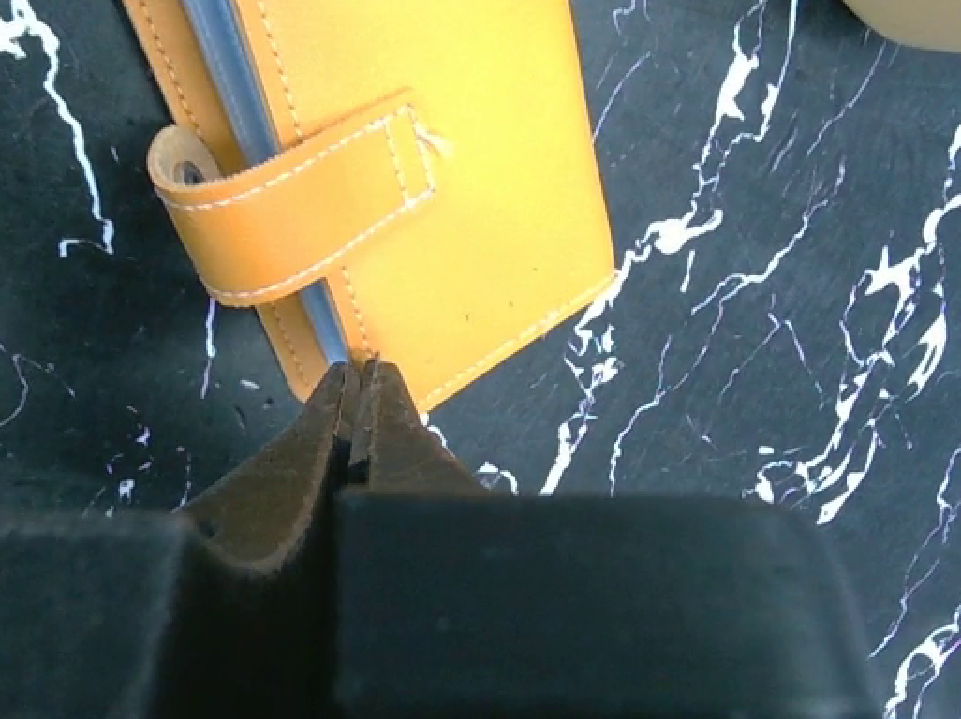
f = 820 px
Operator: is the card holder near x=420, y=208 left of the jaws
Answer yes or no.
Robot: no
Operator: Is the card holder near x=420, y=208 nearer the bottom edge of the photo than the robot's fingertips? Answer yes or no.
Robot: no
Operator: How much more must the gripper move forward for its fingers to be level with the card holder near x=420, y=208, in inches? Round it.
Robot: about 1 in
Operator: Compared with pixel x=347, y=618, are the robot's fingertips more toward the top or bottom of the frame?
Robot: top
